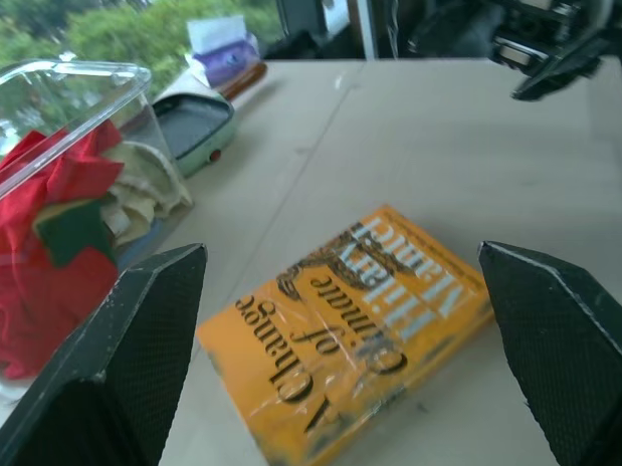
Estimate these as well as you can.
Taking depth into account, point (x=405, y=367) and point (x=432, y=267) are 3.3 inches apart.
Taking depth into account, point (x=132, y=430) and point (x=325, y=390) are 8.5 inches apart.
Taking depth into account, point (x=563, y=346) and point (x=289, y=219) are 13.7 inches apart.
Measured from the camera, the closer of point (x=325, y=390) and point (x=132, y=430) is point (x=132, y=430).
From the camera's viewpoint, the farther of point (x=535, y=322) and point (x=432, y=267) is point (x=432, y=267).
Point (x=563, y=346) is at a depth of 2.7 inches.
